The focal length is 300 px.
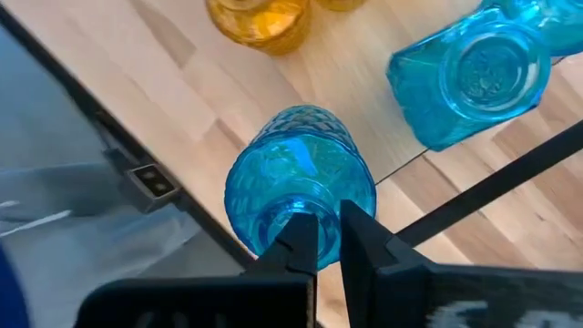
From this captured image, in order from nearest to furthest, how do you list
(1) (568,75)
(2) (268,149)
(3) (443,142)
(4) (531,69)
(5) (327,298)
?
(2) (268,149)
(4) (531,69)
(3) (443,142)
(1) (568,75)
(5) (327,298)

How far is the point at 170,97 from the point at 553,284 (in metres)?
0.371

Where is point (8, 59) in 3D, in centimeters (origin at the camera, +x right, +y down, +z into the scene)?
(-36.5, -13.3, 37.2)

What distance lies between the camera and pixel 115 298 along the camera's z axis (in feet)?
0.116

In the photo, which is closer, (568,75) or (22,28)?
(568,75)

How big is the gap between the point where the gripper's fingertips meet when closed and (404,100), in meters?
0.116

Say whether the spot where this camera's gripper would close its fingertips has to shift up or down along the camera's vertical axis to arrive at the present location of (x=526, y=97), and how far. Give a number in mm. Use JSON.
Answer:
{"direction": "up", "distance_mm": 51}

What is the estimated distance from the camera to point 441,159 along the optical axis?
311mm

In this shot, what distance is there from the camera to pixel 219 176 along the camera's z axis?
1.163ft

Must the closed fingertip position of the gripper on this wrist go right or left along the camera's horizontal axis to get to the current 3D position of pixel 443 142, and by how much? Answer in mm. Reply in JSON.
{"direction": "right", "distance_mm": 78}

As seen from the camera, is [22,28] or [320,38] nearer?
[320,38]

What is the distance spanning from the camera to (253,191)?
11.3 centimetres

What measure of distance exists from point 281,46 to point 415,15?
146 mm

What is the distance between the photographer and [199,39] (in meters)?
0.329

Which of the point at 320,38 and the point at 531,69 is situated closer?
the point at 531,69

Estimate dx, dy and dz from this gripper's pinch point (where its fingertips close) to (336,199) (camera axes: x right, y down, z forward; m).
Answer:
(0.004, -0.006, 0.002)

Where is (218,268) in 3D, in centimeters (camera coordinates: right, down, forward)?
(-10.0, 13.2, 37.5)

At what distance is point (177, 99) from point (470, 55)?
0.995 feet

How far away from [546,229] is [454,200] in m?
0.097

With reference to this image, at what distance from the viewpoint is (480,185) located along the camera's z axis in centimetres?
30.9

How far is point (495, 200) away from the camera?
30.9 centimetres

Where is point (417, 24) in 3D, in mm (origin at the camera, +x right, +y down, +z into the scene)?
(119, -139, 290)

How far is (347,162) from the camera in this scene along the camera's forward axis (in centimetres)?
11.4

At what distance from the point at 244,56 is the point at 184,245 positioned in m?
0.245

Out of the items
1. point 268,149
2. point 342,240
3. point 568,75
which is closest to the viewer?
point 342,240

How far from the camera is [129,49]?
344mm

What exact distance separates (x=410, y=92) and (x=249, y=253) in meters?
0.273
